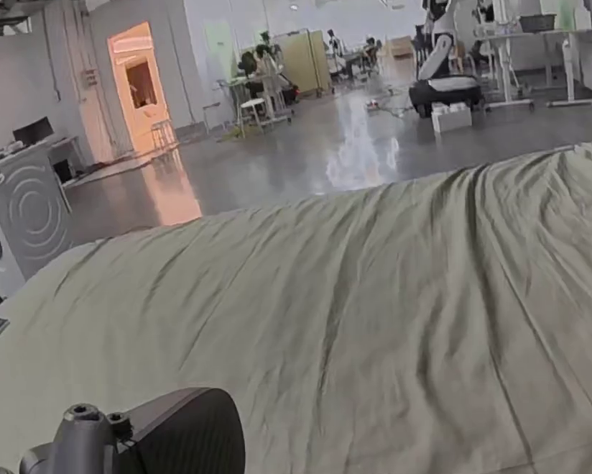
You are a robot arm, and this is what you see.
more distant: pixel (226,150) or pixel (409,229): pixel (226,150)
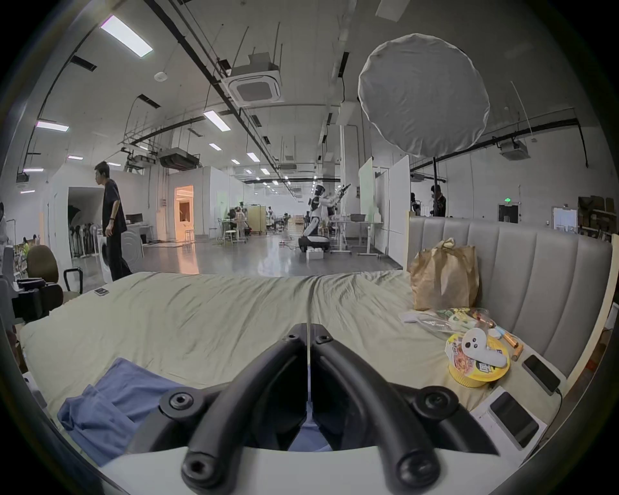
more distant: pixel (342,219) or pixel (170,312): pixel (342,219)
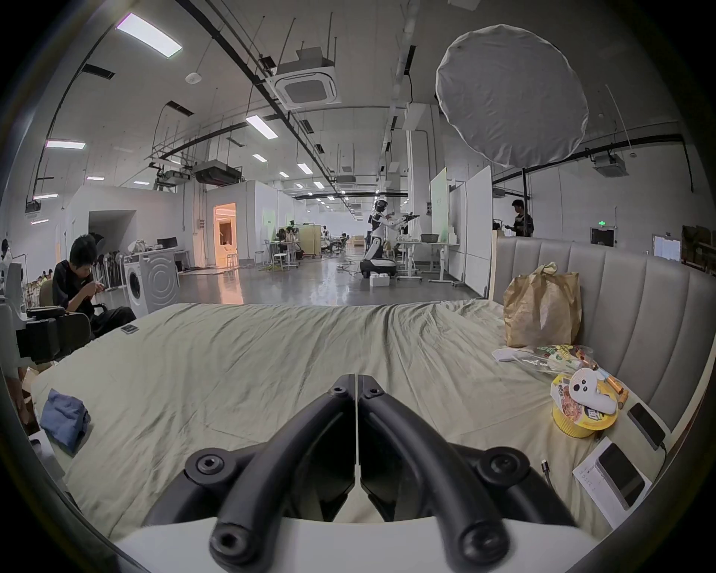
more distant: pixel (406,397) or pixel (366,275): pixel (366,275)
